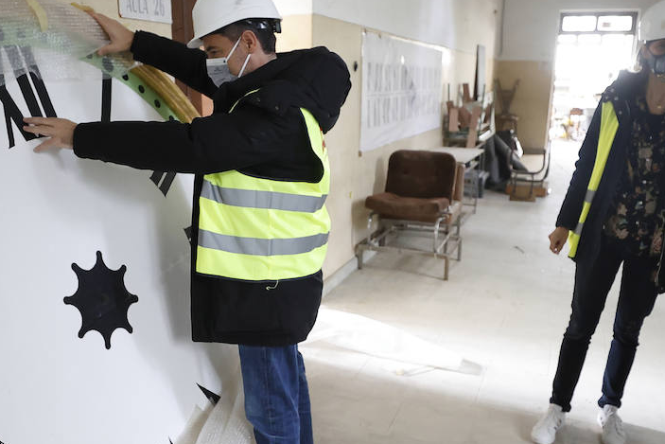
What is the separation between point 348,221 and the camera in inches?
161

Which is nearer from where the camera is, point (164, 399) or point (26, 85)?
point (26, 85)

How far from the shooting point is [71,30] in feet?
4.75

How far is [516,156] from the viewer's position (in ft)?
25.4

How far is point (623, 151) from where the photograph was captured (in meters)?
1.98

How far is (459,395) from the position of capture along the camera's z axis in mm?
2507

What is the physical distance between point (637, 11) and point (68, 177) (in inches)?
399

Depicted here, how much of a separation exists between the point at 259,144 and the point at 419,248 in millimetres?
3469

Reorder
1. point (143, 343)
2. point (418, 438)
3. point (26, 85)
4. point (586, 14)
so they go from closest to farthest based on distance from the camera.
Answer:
point (26, 85) → point (143, 343) → point (418, 438) → point (586, 14)

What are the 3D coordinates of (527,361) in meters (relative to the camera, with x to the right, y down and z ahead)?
(0.97, 0.70, 2.86)

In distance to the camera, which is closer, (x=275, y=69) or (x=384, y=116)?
(x=275, y=69)

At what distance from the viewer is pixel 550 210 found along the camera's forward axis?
647cm

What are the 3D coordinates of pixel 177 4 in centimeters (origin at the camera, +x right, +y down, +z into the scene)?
(-67, -93, 254)

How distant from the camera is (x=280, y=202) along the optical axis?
1.43m

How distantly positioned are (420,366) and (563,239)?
99 cm

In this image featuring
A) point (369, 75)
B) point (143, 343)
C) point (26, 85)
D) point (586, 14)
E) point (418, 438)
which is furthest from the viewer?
point (586, 14)

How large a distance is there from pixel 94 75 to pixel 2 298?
2.06 feet

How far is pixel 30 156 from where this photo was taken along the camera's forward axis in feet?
4.37

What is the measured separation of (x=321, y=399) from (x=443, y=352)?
31.1 inches

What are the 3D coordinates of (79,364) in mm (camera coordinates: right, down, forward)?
(-632, 357, 1418)

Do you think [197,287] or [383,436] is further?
[383,436]

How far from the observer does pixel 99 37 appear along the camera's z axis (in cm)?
154

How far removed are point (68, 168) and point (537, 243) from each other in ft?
14.5
